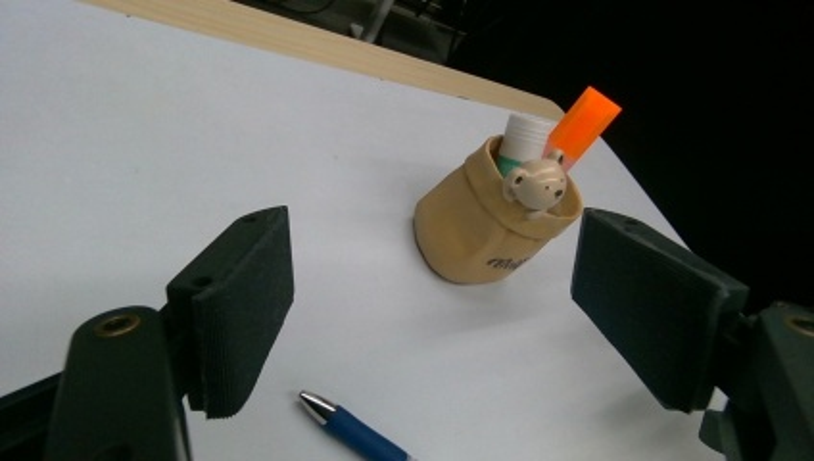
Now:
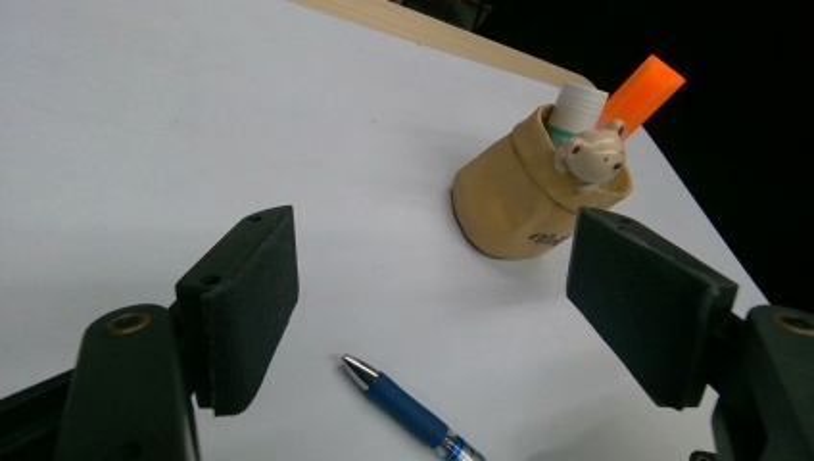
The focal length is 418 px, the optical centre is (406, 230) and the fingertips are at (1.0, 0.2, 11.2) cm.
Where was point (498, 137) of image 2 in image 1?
[453, 168]
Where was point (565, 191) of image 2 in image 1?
[514, 217]
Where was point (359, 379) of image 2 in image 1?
[317, 414]
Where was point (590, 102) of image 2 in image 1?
[535, 133]
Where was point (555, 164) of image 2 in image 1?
[503, 192]
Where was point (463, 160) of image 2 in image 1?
[423, 191]
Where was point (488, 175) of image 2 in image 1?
[445, 205]
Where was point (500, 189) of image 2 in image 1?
[455, 218]
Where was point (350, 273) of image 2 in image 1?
[310, 308]
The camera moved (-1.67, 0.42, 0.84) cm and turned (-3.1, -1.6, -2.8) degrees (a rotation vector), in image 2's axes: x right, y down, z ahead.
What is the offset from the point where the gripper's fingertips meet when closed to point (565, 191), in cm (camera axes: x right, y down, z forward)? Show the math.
Match in image 1: (514, 217)
Lens distortion: small
Corrected for the turn = (514, 217) rotated by (3.1, 1.6, 2.8) degrees = (528, 200)
Disparity in x = 528 - 565 = -37 px
Pixels from centre = 528 - 406 = 122 px
Depth = (focal length * move right - pixels from centre * move ahead) / disparity = (418 * (-1.67) - 122 * 0.84) / (-37) = (-698.06 - 102.48) / (-37) = -800.54 / (-37) = 21.6 cm
Right of the camera = (x - centre x) * depth / focal length = (565 - 406) * 21.6 / 418 = 8.2 cm
Down from the camera = (y - centre y) * depth / focal length = (191 - 230) * 21.6 / 418 = -2.0 cm
From the fingertips = (right, down, depth) - fingertips = (8.2, -2.0, 21.6) - (1.0, 0.2, 11.2) = (7.2, -2.2, 10.4) cm
Would closing now pinch that exact spot? no
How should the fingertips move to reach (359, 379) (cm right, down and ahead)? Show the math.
Match in image 1: (317, 414)
Lens distortion: small
Corrected for the turn = (317, 414) rotated by (3.1, 1.6, 2.8) degrees = (323, 383)
Disparity in x = 323 - 359 = -36 px
Pixels from centre = 323 - 406 = -83 px
Depth = (focal length * move right - pixels from centre * move ahead) / disparity = (418 * (-1.67) - (-83) * 0.84) / (-36) = (-698.06 - (-69.72)) / (-36) = -628.34 / (-36) = 17.5 cm
Right of the camera = (x - centre x) * depth / focal length = (359 - 406) * 17.5 / 418 = -2.0 cm
Down from the camera = (y - centre y) * depth / focal length = (379 - 230) * 17.5 / 418 = 6.2 cm
From the fingertips = (right, down, depth) - fingertips = (-2.0, 6.2, 17.5) - (1.0, 0.2, 11.2) = (-3.0, 6.0, 6.3) cm
Would closing now pinch that exact spot? no
